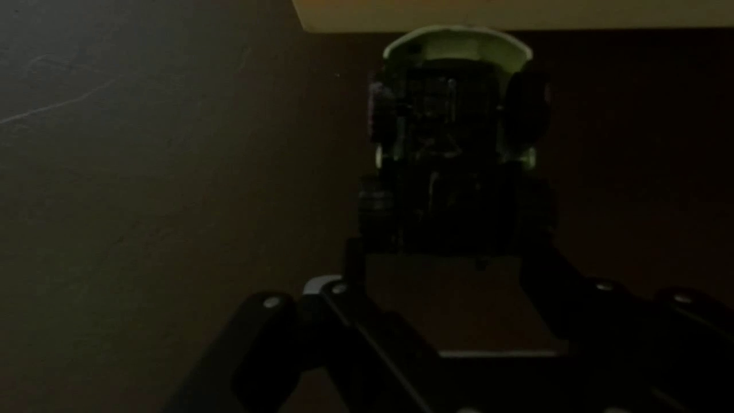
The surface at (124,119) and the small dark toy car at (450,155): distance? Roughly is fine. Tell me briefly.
Approximately 0.14 metres.
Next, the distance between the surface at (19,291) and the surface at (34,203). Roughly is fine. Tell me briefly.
Close to 0.03 metres.
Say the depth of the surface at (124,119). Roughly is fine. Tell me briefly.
It's about 0.18 metres away.
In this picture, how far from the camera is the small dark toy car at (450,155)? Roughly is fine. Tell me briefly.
0.16 metres or so.
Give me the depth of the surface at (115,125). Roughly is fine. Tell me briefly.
Close to 0.18 metres.
